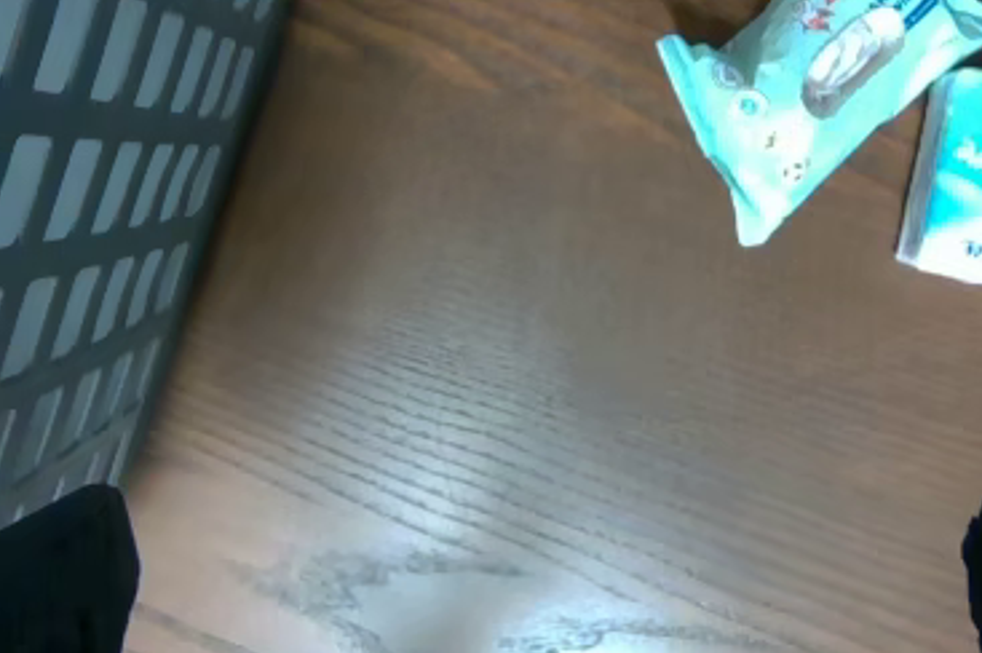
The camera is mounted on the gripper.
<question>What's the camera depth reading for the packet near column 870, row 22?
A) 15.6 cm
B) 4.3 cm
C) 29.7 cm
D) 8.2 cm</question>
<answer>C)</answer>
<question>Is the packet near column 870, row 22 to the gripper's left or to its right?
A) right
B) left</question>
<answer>A)</answer>
